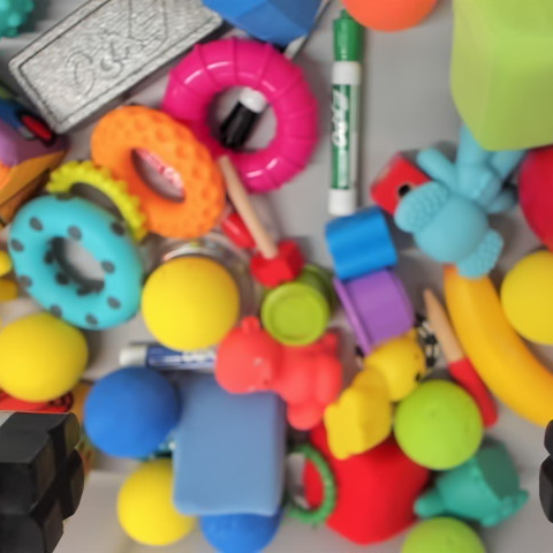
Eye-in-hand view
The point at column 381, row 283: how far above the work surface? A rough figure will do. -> Relative to the work surface, the height of the point at column 381, row 283 is 38 mm.
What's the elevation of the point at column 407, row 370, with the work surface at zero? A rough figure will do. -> The point at column 407, row 370 is 36 mm above the work surface.
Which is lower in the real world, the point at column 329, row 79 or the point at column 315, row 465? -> Of the point at column 329, row 79 and the point at column 315, row 465, the point at column 329, row 79 is lower.
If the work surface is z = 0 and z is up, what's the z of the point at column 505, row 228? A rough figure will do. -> The point at column 505, row 228 is 0 mm above the work surface.
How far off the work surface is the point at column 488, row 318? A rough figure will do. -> Measured up from the work surface, the point at column 488, row 318 is at 33 mm.
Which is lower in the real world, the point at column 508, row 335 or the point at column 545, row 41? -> Of the point at column 508, row 335 and the point at column 545, row 41, the point at column 508, row 335 is lower.
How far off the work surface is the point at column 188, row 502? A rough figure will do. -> Measured up from the work surface, the point at column 188, row 502 is at 71 mm.
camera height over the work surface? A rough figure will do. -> The lens's height over the work surface is 392 mm.
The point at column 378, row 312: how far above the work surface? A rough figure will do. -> Relative to the work surface, the height of the point at column 378, row 312 is 48 mm.
